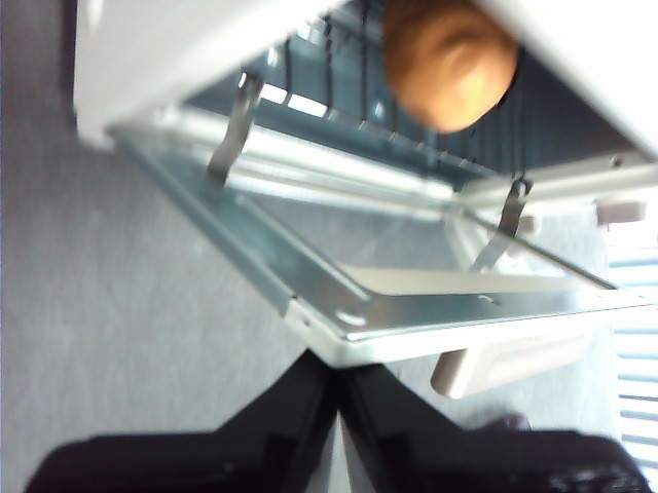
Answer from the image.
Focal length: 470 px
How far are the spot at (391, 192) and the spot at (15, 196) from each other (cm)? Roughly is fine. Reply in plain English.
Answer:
23 centimetres or so.
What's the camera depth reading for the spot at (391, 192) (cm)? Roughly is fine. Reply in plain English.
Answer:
34 centimetres.
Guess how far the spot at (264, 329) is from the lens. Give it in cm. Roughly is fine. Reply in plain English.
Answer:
About 30 centimetres.
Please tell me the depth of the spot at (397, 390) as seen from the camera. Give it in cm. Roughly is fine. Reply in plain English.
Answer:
Around 9 centimetres.
